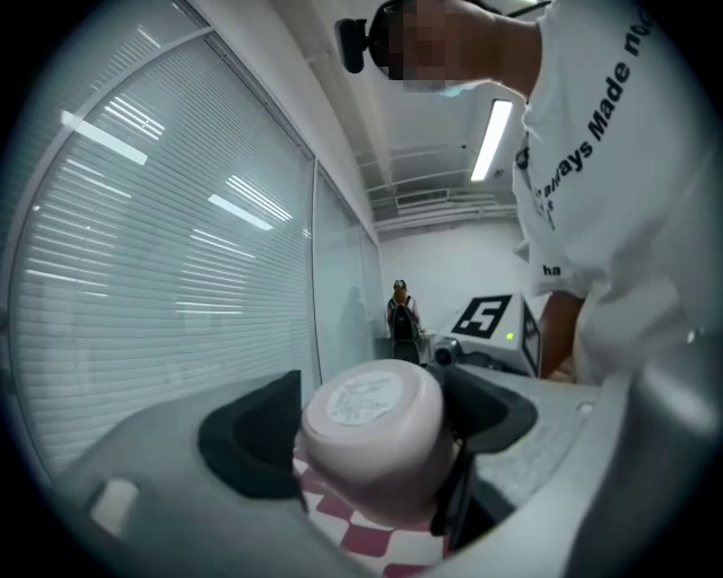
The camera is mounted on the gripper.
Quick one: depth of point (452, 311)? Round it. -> Roughly 10 ft
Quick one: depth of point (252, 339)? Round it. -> Roughly 2 ft
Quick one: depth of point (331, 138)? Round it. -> Roughly 5 ft
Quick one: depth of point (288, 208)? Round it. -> Roughly 3 ft
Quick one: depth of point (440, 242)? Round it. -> Roughly 11 ft
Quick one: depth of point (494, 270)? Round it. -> Roughly 10 ft
